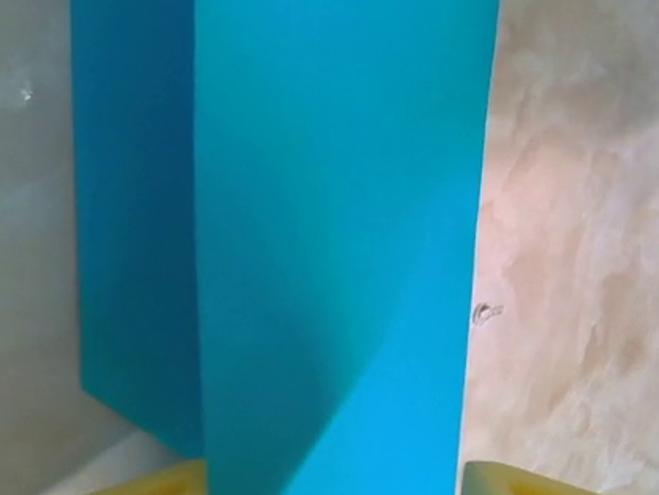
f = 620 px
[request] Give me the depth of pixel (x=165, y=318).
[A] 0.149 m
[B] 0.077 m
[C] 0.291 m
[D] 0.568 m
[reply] B
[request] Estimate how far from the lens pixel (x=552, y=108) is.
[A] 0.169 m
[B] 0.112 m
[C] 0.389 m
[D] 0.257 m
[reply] A
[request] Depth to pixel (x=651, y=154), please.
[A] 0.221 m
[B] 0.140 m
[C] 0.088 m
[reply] A
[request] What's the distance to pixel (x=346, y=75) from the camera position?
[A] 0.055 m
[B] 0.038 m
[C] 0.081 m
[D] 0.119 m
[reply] C
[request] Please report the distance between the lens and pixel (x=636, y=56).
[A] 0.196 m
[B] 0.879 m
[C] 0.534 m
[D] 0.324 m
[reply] A
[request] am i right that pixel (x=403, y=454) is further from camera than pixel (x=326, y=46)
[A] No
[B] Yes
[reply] B
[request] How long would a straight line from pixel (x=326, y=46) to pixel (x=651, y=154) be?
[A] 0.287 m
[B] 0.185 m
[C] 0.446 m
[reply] B
